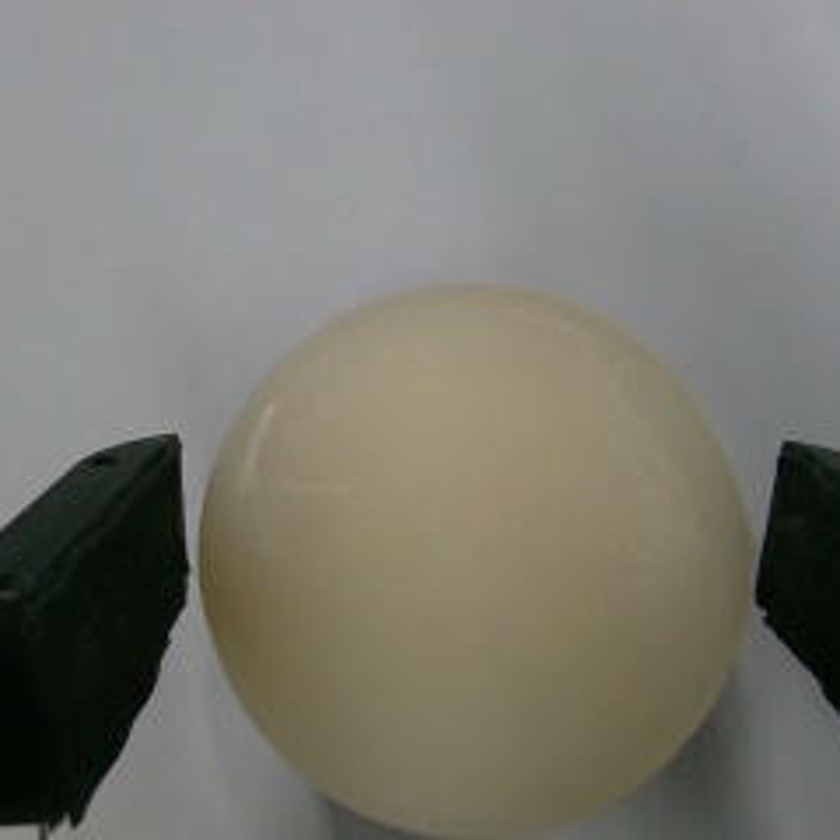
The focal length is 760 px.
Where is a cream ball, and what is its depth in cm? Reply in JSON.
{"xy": [474, 558], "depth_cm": 7.3}
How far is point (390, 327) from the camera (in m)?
0.08
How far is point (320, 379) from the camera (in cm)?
7.9
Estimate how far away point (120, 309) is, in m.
0.13
